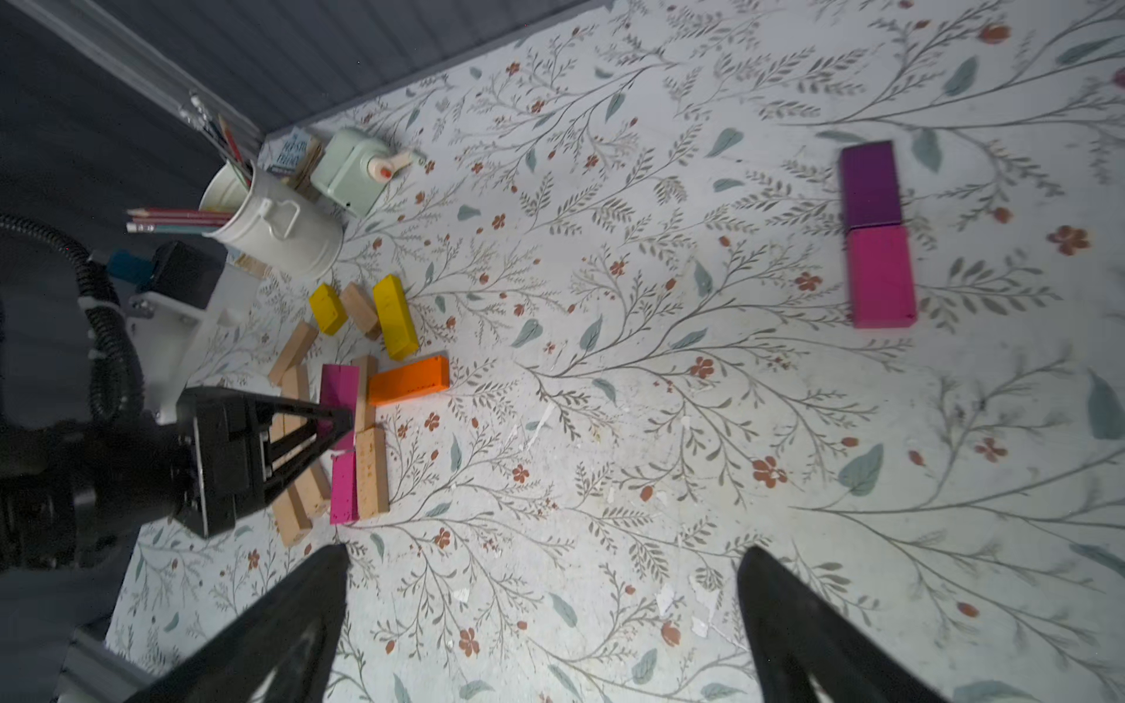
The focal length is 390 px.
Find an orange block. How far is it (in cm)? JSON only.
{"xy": [419, 379], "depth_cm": 38.2}
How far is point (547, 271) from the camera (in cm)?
37.3
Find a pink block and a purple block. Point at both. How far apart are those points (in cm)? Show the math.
Pink block: pixel (880, 274), depth ≈ 25.0 cm
Purple block: pixel (869, 177), depth ≈ 26.9 cm
Gap in the image plane ≈ 6.6 cm
Depth gap = 26.9 − 25.0 = 1.9 cm
Straight-line distance = √(gap in the image plane² + depth gap²) = √(6.6² + 1.9²) = 6.9 cm
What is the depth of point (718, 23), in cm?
37.0
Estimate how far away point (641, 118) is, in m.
0.38
